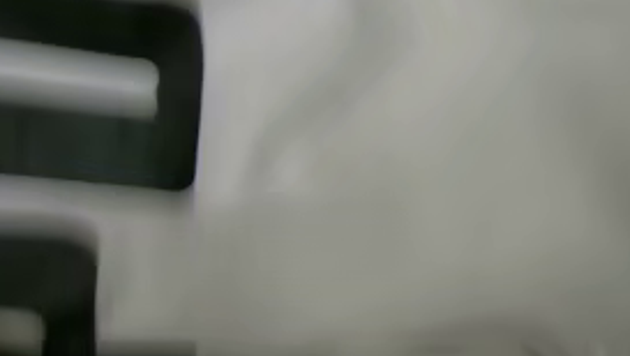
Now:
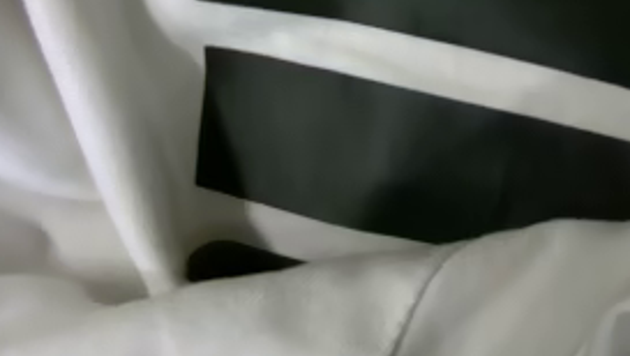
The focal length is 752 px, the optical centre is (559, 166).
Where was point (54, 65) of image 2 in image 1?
out of view
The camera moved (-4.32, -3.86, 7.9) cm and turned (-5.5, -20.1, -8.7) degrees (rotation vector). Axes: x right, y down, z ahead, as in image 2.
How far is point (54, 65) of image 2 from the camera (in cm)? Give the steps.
In image 1: out of view, so can't triangulate
Depth ≈ 9.5 cm
